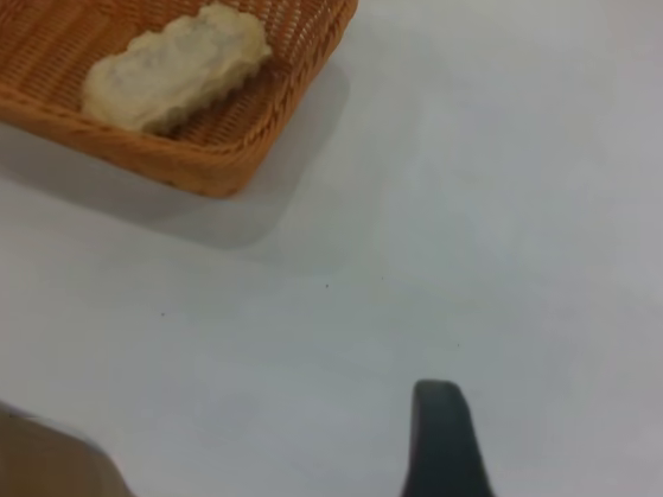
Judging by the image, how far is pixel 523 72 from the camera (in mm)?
589

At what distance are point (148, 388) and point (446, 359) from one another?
18.2 centimetres

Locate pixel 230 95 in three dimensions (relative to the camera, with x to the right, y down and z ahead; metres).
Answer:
(-0.074, -0.113, 0.529)

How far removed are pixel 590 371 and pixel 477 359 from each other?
0.07 meters

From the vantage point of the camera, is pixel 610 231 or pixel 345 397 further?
pixel 610 231

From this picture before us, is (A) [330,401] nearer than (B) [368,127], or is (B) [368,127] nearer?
(A) [330,401]

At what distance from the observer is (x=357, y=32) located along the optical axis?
1.948ft

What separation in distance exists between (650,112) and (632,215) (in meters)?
0.10

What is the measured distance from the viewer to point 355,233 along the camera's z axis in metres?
0.49

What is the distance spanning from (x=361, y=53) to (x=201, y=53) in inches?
5.87

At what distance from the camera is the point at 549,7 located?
24.89 inches

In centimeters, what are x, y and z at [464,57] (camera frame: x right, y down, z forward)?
(10.7, -15.5, 59.1)

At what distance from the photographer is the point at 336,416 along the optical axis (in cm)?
42.6

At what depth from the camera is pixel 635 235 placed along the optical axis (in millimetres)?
517

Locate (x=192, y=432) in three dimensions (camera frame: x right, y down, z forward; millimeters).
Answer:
(-80, 106, 412)

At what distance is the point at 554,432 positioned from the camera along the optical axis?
436 mm

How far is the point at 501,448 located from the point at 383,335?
0.10 meters

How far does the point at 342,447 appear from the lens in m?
0.42

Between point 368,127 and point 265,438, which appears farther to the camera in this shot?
point 368,127

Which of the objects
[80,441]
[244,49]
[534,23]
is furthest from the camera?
[534,23]

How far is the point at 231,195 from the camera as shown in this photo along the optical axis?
491 mm

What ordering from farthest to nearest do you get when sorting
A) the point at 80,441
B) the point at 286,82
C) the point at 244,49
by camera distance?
1. the point at 244,49
2. the point at 286,82
3. the point at 80,441

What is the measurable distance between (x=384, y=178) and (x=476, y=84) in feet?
0.40
